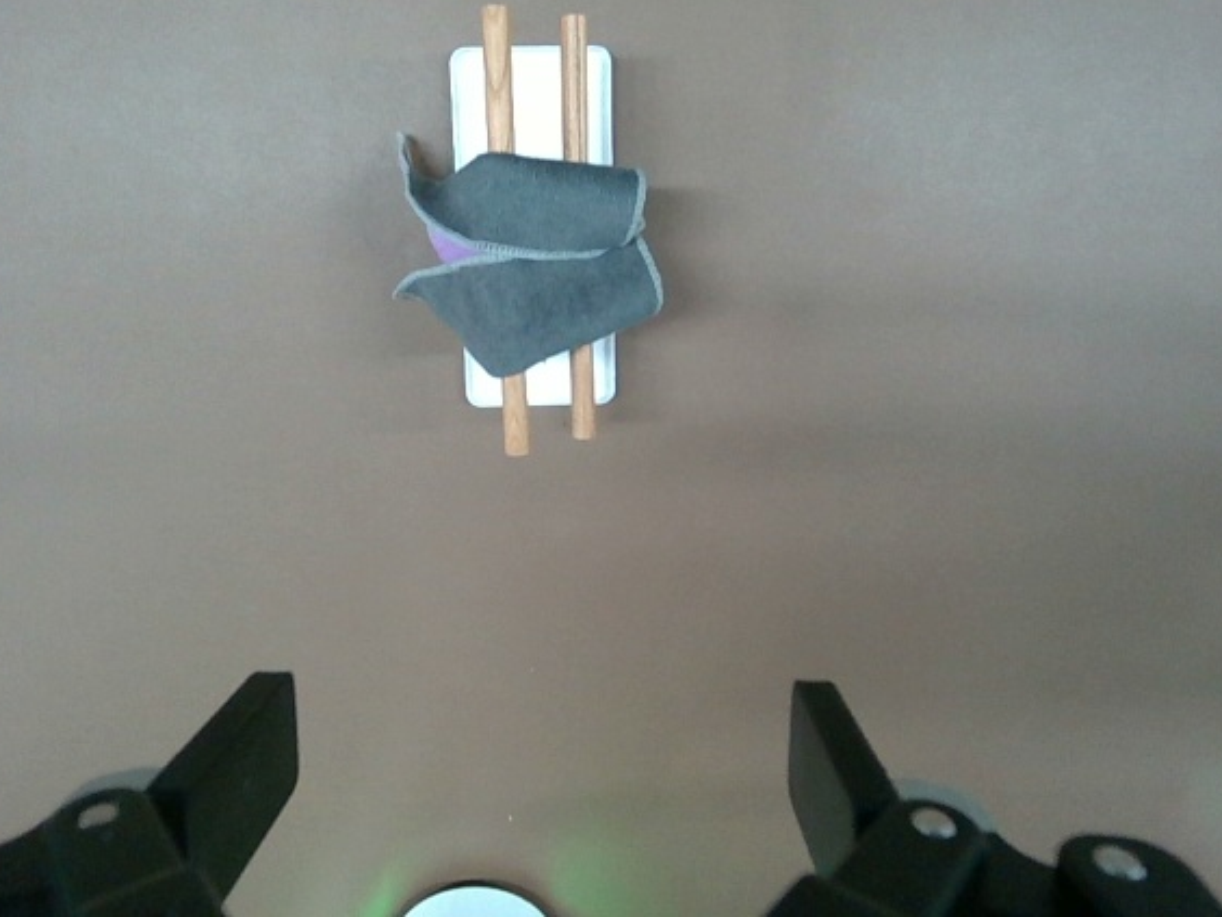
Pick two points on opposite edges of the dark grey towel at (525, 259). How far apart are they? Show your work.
Real size ~ 12.3 cm
Opposite edges: (440, 256), (652, 265)
Size in pixels = sqrt((652 - 440)**2 + (265 - 256)**2) = 212 px
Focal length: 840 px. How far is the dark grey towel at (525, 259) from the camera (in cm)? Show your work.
Depth = focal length * real size / size in pixels = 840 * 12.3 / 212 = 48.7 cm
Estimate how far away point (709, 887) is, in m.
0.71
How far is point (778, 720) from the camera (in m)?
0.68
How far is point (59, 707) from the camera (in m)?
0.64
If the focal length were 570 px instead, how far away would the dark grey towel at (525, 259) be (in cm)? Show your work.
Depth = focal length * real size / size in pixels = 570 * 12.3 / 212 = 33.1 cm
